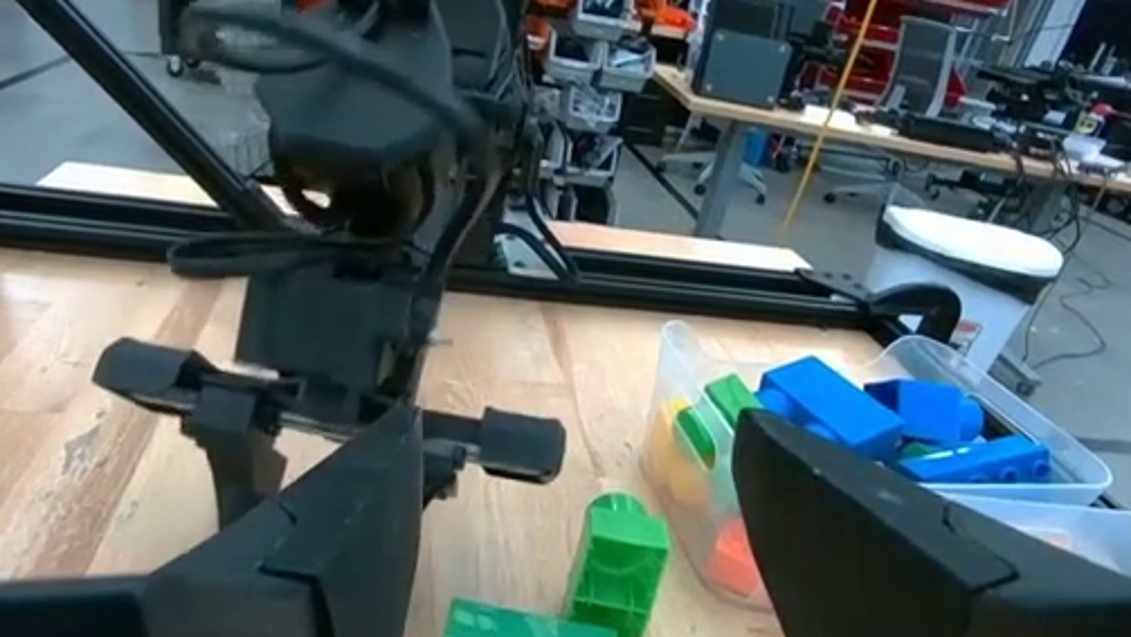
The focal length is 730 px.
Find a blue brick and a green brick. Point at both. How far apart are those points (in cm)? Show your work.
Blue brick: at (806, 390), depth ≈ 34.4 cm
Green brick: at (626, 548), depth ≈ 27.3 cm
Difference in the image plane ≈ 10.9 cm
Depth difference = 34.4 − 27.3 = 7.1 cm
Straight-line distance = √(difference in the image plane² + depth difference²) = √(10.9² + 7.1²) = 13.0 cm
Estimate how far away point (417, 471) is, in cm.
9.5
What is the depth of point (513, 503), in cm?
37.2
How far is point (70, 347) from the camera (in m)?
0.42
